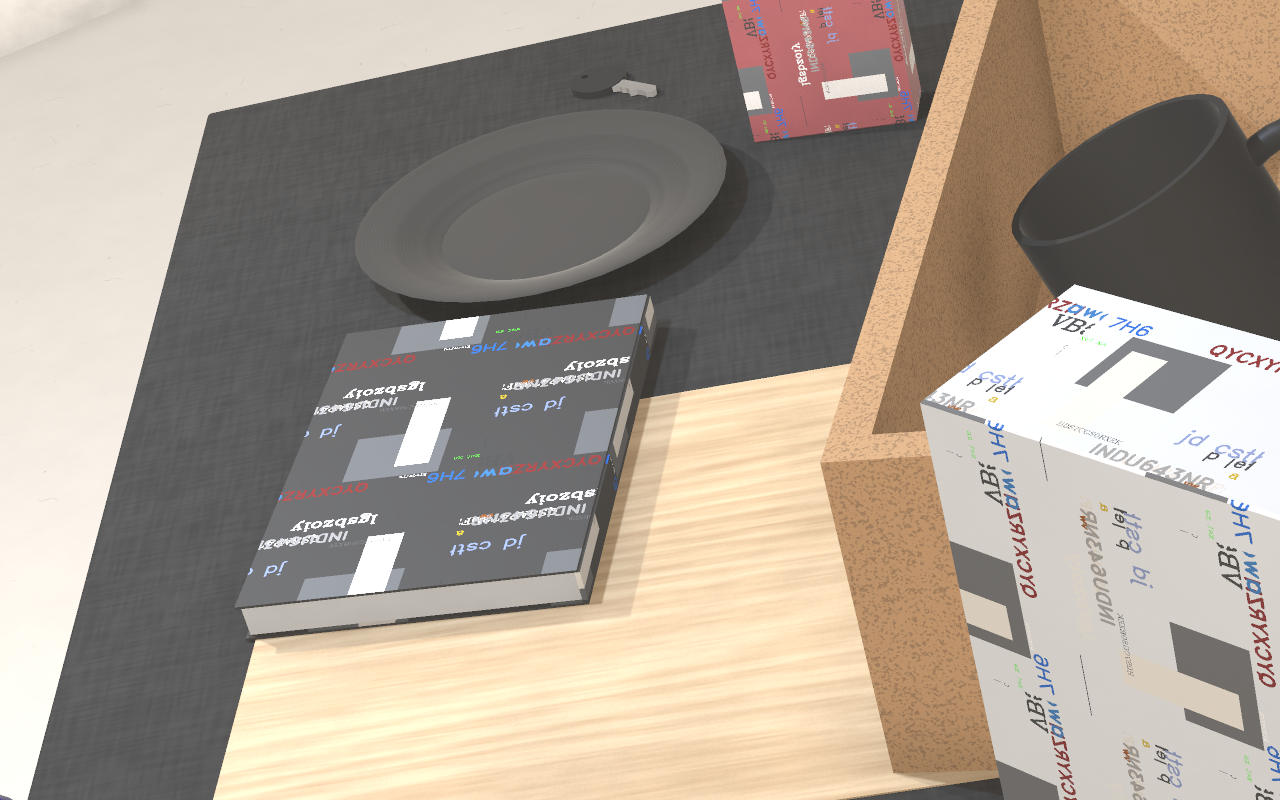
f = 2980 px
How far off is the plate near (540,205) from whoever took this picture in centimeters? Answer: Estimated at 133.1 cm.
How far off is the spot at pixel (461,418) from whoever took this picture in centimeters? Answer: Estimated at 116.4 cm.
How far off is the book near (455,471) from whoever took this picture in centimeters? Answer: Estimated at 113.2 cm.
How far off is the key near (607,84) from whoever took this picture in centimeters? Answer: Estimated at 142.4 cm.
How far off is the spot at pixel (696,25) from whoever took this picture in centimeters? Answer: Estimated at 146.8 cm.
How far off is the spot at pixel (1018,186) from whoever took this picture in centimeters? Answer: Estimated at 114.3 cm.
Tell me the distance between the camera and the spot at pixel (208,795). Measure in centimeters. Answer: Estimated at 101.9 cm.
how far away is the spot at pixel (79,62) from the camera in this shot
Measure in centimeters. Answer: Looks like 345.8 cm.
